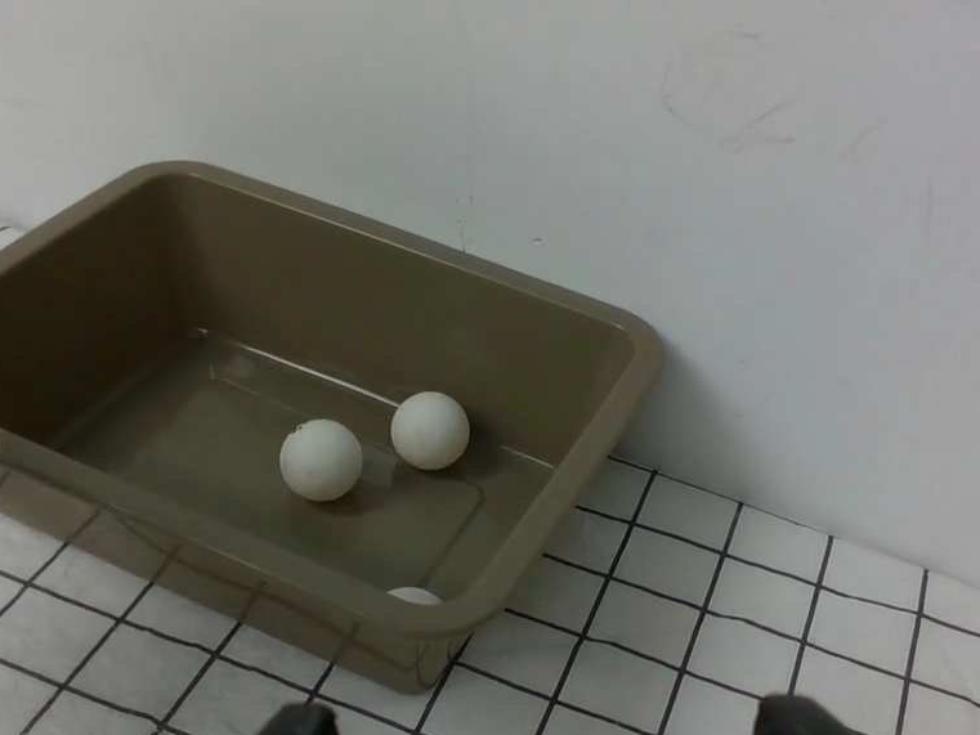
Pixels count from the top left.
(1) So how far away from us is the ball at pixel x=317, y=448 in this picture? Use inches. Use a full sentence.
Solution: The image puts the ball at pixel x=317, y=448 at a depth of 21.9 in.
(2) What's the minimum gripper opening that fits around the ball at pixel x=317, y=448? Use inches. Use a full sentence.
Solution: Width-wise, the ball at pixel x=317, y=448 comes in at 1.5 in.
